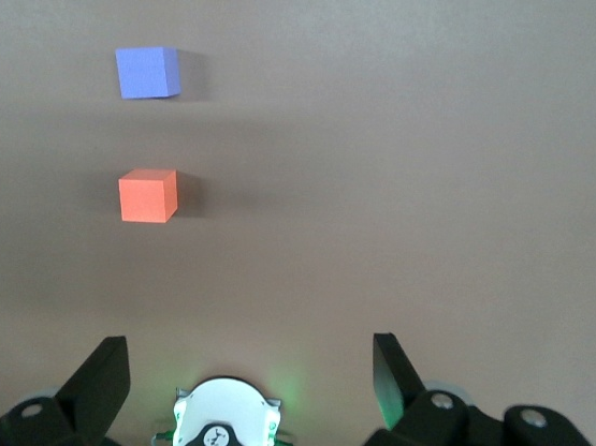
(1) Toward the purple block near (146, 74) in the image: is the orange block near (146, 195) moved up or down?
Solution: up
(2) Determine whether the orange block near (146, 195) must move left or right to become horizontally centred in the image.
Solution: right
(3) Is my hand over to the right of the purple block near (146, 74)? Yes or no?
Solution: yes
